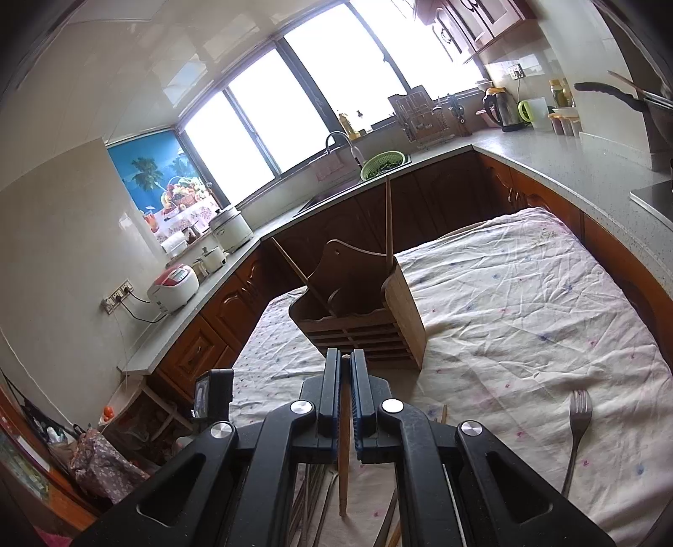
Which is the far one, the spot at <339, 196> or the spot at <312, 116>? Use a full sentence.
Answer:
Checking the spot at <339, 196> against the spot at <312, 116>, the farther from the camera turns out to be the spot at <312, 116>.
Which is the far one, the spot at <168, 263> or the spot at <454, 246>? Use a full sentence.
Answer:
Measured from the camera, the farther of the spot at <168, 263> and the spot at <454, 246> is the spot at <168, 263>.
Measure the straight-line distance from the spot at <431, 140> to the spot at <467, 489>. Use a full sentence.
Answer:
Measured point to point, the spot at <431, 140> and the spot at <467, 489> are 1.77 m apart.
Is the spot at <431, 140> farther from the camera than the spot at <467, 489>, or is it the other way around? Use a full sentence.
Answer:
Looking at the spot at <431, 140> and the spot at <467, 489>, the one further back is the spot at <431, 140>.
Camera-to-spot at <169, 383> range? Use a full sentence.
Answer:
From where the picture was taken, the spot at <169, 383> is about 0.88 m away.
